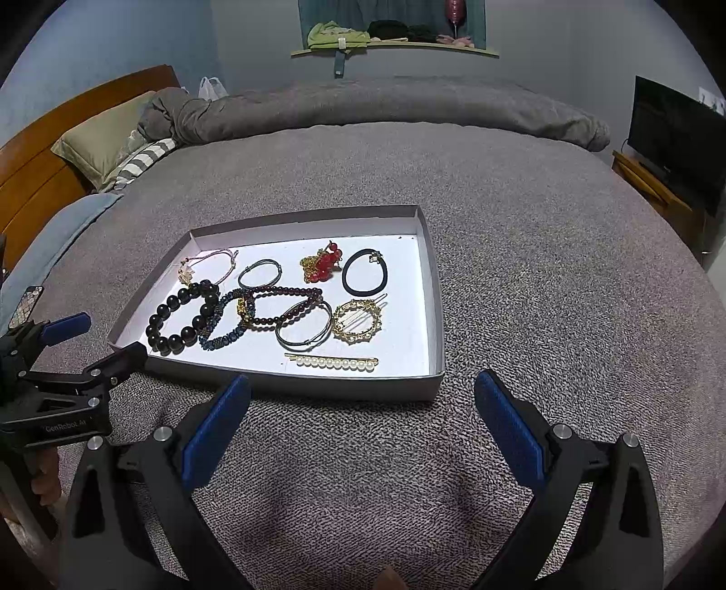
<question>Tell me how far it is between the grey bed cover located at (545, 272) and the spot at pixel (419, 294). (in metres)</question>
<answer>around 0.134 metres</answer>
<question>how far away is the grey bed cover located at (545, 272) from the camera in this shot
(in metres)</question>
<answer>around 0.231 metres</answer>
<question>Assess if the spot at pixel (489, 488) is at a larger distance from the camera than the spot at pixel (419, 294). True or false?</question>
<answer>false</answer>
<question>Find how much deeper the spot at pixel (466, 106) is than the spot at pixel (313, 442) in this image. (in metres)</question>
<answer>around 0.451 metres</answer>
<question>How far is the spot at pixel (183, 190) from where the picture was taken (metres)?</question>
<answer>around 0.517 metres</answer>
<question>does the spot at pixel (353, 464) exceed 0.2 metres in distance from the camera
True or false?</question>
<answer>false</answer>
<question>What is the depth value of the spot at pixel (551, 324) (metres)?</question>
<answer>around 0.188 metres</answer>
